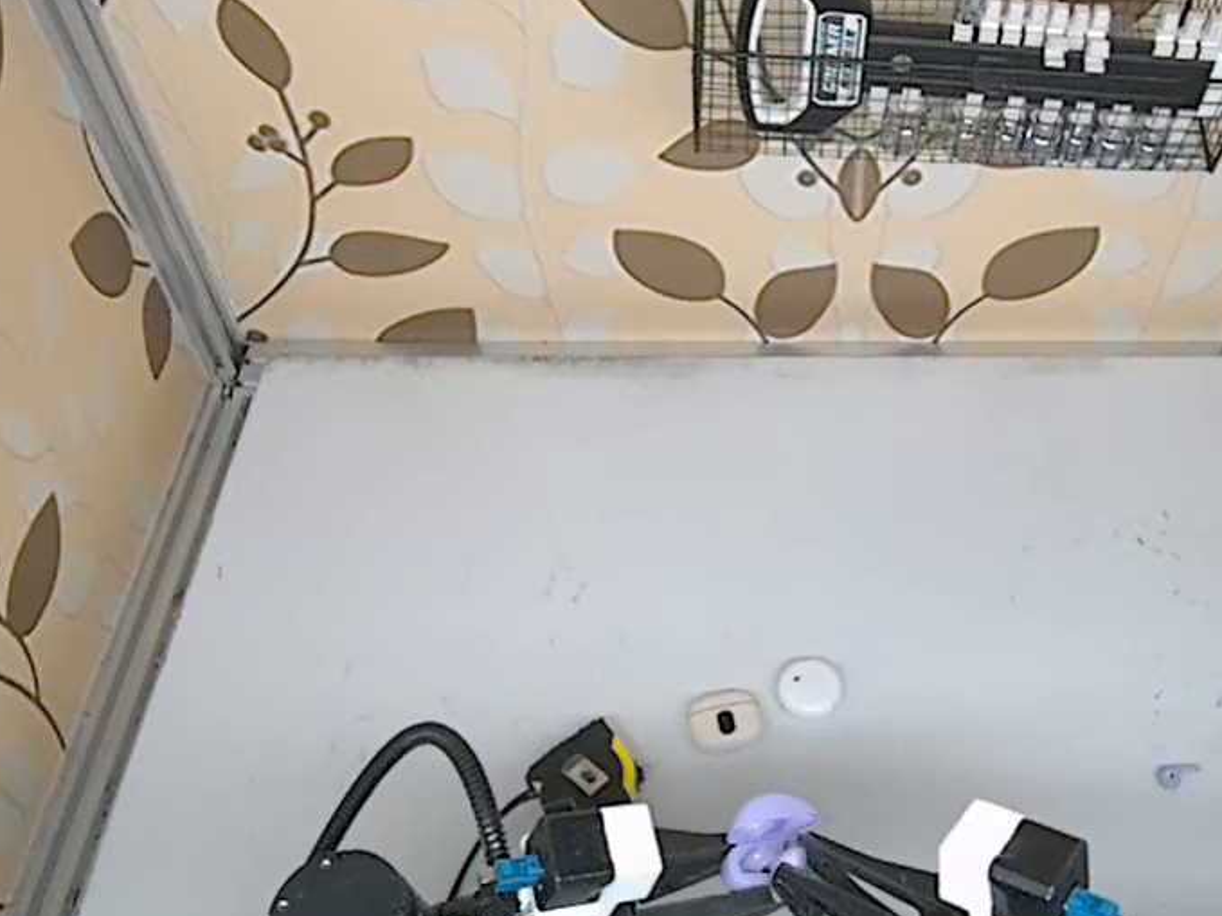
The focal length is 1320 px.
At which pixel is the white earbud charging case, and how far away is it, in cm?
(810, 686), 98.4 cm
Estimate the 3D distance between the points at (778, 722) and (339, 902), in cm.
49.1
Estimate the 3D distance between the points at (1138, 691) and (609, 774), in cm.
39.6
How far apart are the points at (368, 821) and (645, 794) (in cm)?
34.8
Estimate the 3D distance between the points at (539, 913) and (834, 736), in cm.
46.8
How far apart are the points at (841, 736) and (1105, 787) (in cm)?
19.5
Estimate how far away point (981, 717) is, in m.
0.987
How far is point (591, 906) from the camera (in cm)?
53.4
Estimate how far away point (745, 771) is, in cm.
96.0
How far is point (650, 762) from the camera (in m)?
0.955
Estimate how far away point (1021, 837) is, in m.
0.481
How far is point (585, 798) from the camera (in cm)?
91.2
